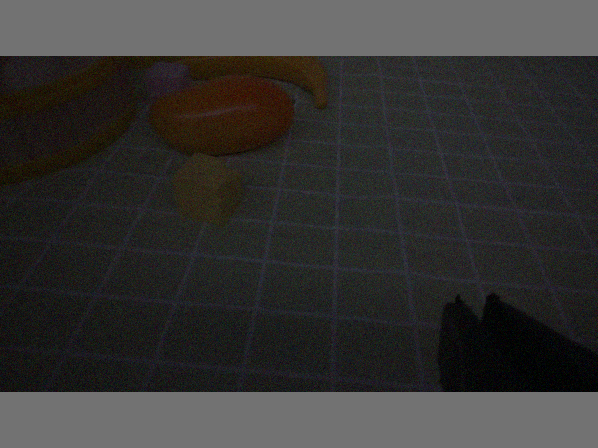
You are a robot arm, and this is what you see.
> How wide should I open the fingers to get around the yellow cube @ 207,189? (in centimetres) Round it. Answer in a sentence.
To fit around the yellow cube @ 207,189, the fingers should spread 5 cm.
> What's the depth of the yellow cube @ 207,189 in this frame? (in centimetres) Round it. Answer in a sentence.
Seen from the camera, the yellow cube @ 207,189 lies at a depth of 29 cm.
